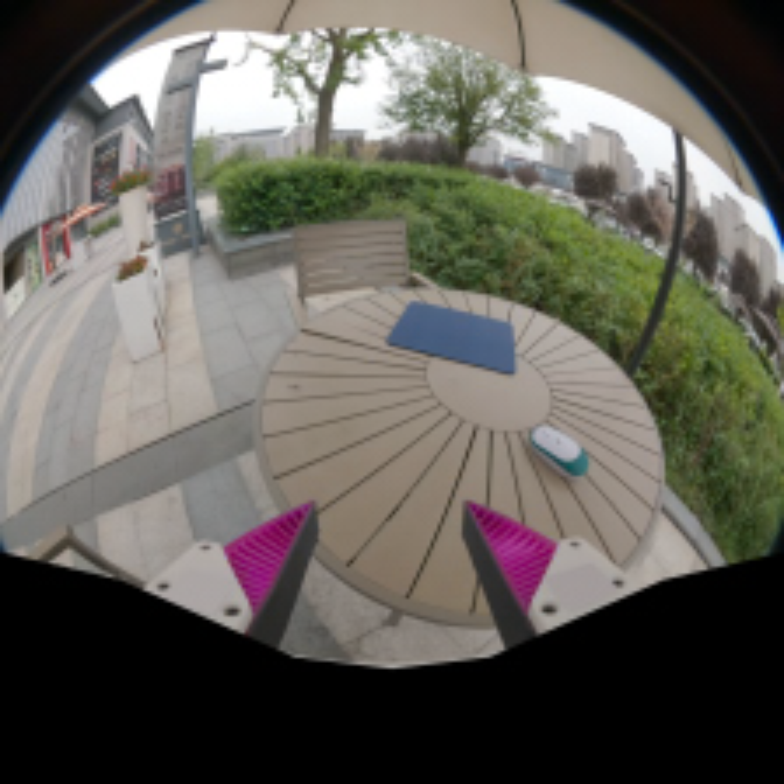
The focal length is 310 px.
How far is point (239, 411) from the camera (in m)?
1.425
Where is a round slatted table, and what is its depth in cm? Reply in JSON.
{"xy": [369, 439], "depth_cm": 41.3}
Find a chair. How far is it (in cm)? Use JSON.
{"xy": [351, 257], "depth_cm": 112.7}
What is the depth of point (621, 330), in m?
1.303
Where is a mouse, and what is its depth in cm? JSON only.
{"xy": [561, 446], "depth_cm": 38.5}
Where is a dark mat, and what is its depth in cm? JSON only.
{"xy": [453, 337], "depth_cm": 62.5}
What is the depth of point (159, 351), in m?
1.722
